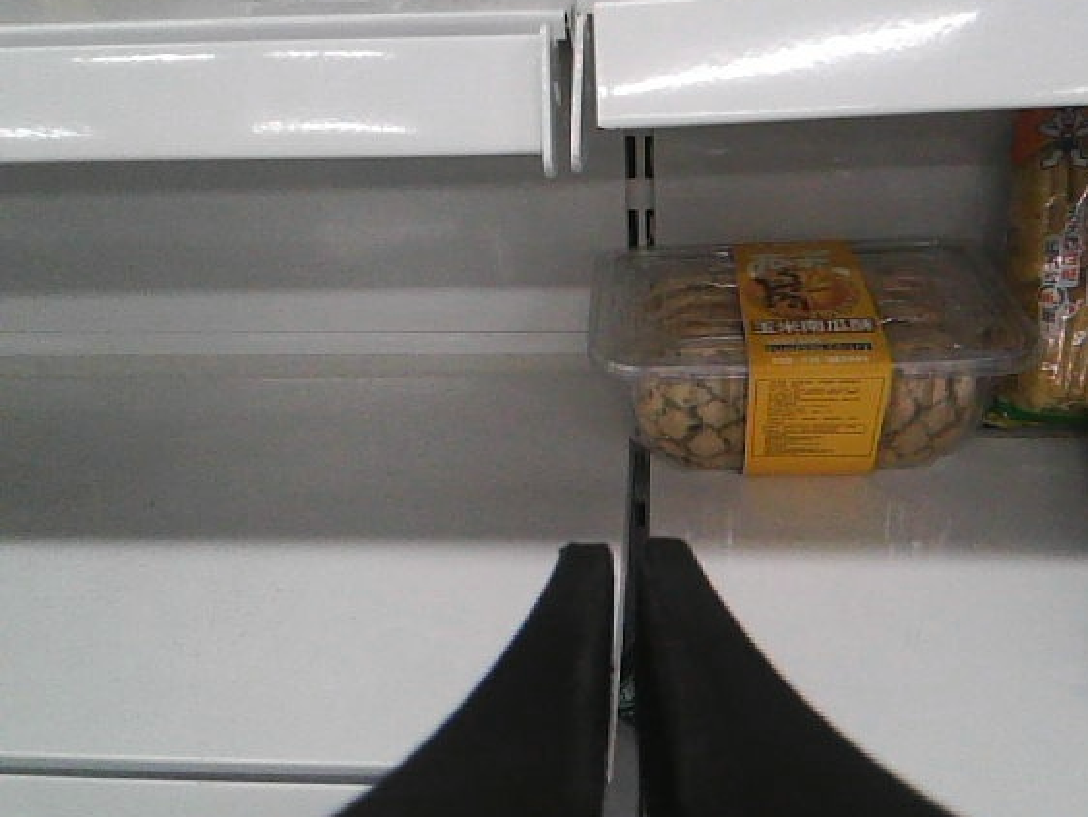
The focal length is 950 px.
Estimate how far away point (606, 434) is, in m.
0.606
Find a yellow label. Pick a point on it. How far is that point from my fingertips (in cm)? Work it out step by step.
Where the fingertips would meet: at (620, 612), depth ≈ 12.0 cm
Yellow label: at (819, 357), depth ≈ 49.0 cm
Forward = object depth - fingertip depth = 49.0 - 12.0 = 37.0 cm
Right of the fingertips ≈ 10.2 cm
Down from the fingertips ≈ -3.9 cm
Total distance = √(forward² + right² + down²) = √(37.0² + 10.2² + (-3.9)²) = 38.6 cm
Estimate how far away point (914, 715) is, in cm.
41.0
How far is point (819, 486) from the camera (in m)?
0.542
